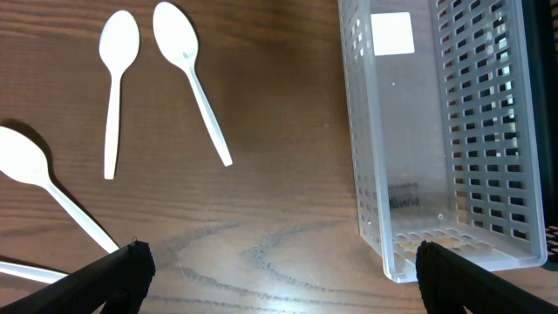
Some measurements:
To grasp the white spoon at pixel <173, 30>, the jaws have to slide left.
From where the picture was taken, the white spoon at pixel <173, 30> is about 11.2 inches away.
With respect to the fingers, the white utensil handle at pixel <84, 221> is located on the left.
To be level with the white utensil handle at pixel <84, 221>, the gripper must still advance 5.9 inches.
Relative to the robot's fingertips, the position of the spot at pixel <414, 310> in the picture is lower.
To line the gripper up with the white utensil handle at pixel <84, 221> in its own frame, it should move 7.6 inches left and 4.1 inches down.
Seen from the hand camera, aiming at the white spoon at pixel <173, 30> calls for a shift up.
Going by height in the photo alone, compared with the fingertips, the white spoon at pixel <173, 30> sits higher.
